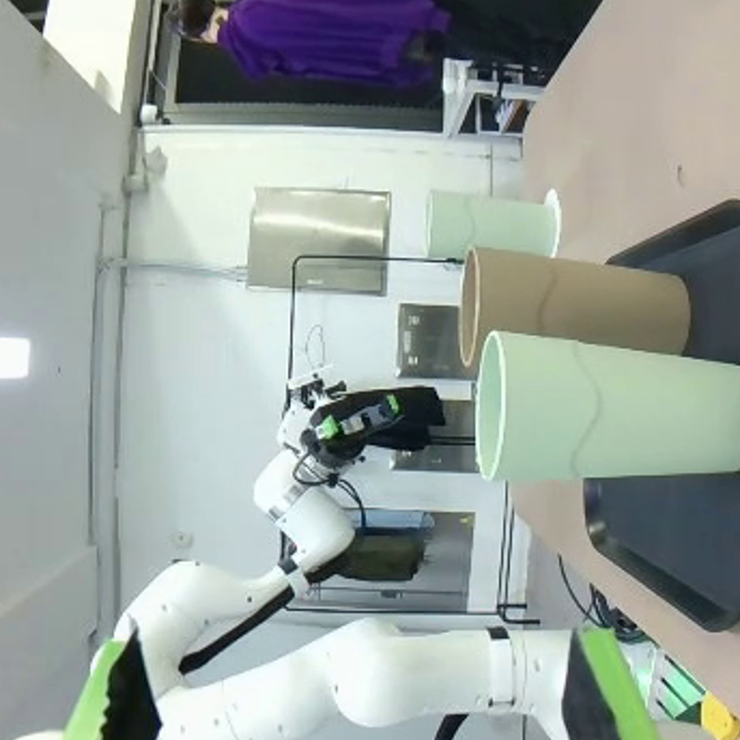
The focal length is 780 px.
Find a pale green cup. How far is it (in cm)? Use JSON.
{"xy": [568, 409], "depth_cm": 40.2}
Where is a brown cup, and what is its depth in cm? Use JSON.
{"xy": [525, 293], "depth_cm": 50.3}
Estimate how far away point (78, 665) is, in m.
3.955
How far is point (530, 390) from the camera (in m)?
0.401
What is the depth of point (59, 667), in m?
3.689
